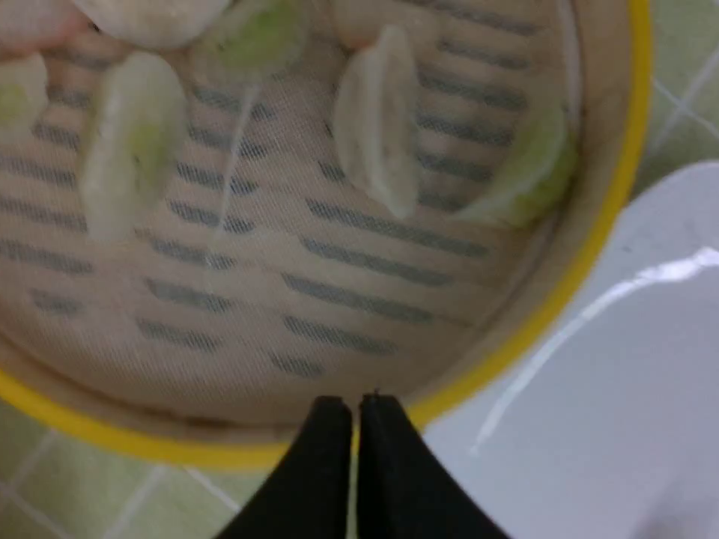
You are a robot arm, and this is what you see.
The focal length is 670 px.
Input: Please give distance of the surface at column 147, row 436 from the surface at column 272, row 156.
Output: It's about 10.6 centimeters.
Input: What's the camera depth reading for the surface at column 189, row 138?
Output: Close to 23.9 centimeters.
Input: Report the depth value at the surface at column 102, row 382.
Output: Somewhere near 21.4 centimeters.
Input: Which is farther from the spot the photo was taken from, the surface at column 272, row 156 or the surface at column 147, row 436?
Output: The surface at column 272, row 156 is further.
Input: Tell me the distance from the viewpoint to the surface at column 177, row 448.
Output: The camera is 18.9 centimeters from the surface at column 177, row 448.
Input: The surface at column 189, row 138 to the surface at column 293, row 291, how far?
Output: 6.6 centimeters or so.
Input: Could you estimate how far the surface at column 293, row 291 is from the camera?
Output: Close to 23.8 centimeters.
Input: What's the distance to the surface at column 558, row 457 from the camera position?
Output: Depth: 25.9 centimeters.
